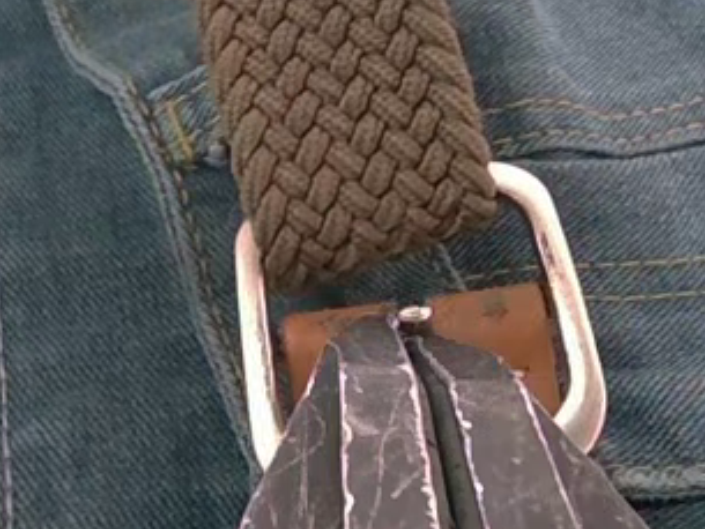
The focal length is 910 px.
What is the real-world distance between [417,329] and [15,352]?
0.072m

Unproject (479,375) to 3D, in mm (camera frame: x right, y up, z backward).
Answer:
(11, -10, -80)

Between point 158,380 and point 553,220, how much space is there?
0.208ft

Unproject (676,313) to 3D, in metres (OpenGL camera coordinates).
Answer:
(0.050, -0.008, -0.140)

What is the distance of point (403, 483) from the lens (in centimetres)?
6.6

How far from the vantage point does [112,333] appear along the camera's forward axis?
14.2 centimetres

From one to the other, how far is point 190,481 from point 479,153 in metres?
0.062

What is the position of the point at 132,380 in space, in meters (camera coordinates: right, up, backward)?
(-0.034, -0.018, -0.138)

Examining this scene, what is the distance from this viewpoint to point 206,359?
137mm

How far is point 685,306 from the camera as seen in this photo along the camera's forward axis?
141mm

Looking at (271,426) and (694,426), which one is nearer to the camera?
(271,426)

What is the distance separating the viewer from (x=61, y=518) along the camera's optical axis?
127 millimetres

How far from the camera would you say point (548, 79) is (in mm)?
164

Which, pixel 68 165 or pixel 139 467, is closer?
pixel 139 467

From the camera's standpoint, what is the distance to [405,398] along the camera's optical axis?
0.242 ft

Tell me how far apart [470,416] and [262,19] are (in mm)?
64

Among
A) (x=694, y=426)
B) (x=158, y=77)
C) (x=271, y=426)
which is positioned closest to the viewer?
(x=271, y=426)

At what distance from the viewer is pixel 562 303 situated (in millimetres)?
112

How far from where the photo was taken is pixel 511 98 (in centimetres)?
16.1

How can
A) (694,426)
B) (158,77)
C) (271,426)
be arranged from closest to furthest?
(271,426) < (694,426) < (158,77)

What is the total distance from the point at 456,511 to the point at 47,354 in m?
0.092

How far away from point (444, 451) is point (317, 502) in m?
0.012

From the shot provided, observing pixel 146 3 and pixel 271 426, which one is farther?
pixel 146 3
